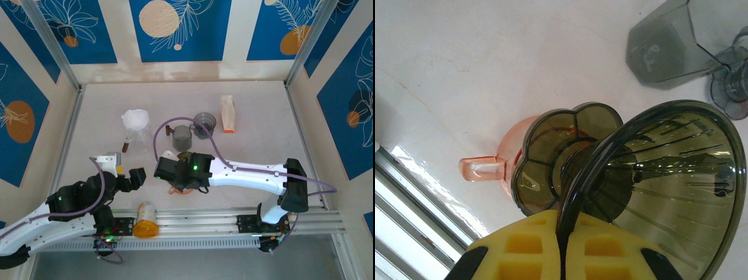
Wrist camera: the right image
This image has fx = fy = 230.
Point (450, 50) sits 9.1 in from the camera.
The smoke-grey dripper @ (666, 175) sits 5.3 in from the camera.
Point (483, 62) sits 9.4 in from the camera.
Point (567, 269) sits 2.1 in from the camera.
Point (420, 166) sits 9.0 in from the camera.
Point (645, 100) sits 11.3 in from the camera.
